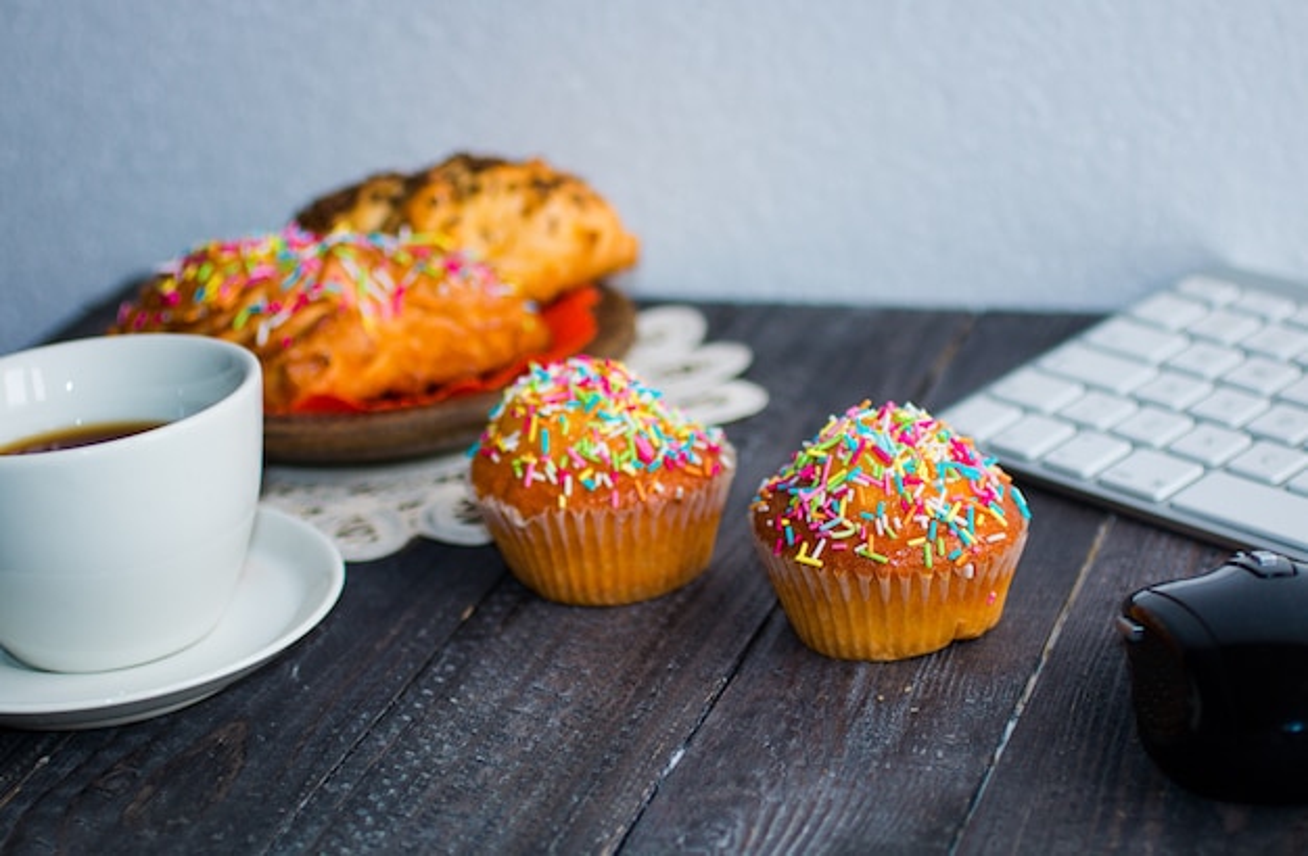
I'm about to grab the cupcake with sprinkles at 889,535. How wide is it (inches)?
Answer: 2.7 inches.
I'm curious how long the pastry at 343,316 is. Measure in inches.
Answer: 5.4 inches.
What distance separates the cupcake with sprinkles at 889,535 from the camera (inches)?
Answer: 24.7 inches.
In the actual world, the cupcake with sprinkles at 889,535 is how far from the pastry at 343,316 (inches)?
Answer: 8.9 inches.
